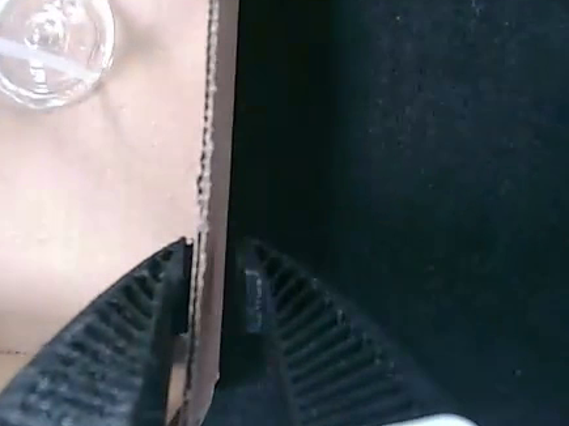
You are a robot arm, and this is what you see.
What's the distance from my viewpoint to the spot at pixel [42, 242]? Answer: 17.3 cm.
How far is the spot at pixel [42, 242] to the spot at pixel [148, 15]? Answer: 7.4 cm.
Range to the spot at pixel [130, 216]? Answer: 16.7 cm.
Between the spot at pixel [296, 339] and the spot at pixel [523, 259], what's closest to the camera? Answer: The spot at pixel [296, 339].
